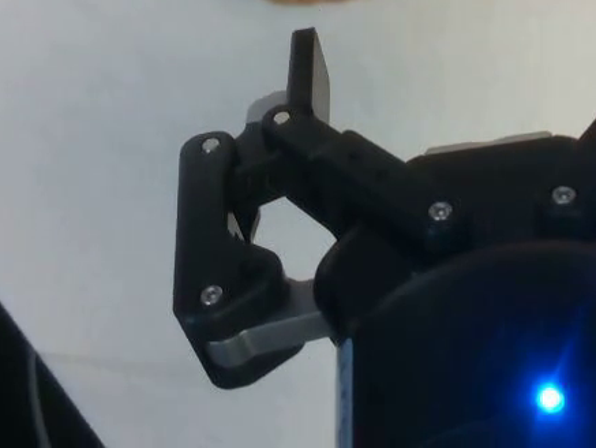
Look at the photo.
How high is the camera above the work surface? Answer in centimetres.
Approx. 40.4 centimetres.
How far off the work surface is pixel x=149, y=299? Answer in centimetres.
Approx. 0.0 centimetres.
